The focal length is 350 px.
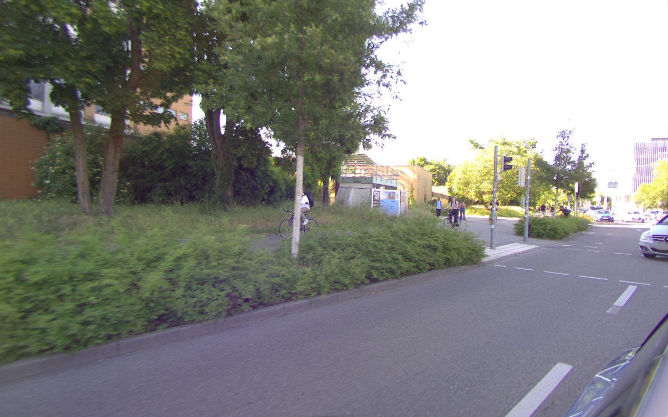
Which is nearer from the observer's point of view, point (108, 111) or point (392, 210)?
point (108, 111)

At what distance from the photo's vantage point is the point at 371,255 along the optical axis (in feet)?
21.6

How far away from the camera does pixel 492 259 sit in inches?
377

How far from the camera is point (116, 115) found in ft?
34.8

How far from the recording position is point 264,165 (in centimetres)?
2421

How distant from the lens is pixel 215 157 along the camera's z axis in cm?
1773

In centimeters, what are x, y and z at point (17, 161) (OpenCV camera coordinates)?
(-1583, -208, 1751)

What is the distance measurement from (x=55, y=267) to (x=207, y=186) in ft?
59.0

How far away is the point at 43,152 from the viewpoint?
18.4 meters

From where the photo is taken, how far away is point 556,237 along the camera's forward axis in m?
16.2

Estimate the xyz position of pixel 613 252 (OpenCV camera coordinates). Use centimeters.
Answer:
(957, 156, 1165)

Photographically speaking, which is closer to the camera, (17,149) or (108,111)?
(108,111)

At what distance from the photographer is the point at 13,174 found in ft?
57.0

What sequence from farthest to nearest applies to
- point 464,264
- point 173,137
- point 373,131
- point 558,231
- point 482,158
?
point 482,158, point 173,137, point 558,231, point 464,264, point 373,131

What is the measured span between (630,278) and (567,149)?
13.5 m

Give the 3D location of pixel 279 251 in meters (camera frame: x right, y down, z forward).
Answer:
(-0.91, 0.82, 6.28)

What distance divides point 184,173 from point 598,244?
22.0m

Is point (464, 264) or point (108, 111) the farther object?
point (108, 111)

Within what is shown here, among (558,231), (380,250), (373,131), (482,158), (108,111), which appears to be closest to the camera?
(373,131)

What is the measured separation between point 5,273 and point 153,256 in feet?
4.45

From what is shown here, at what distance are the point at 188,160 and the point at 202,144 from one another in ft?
4.89

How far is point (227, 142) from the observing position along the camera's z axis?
12275 mm

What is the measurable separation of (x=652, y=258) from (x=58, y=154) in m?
25.2
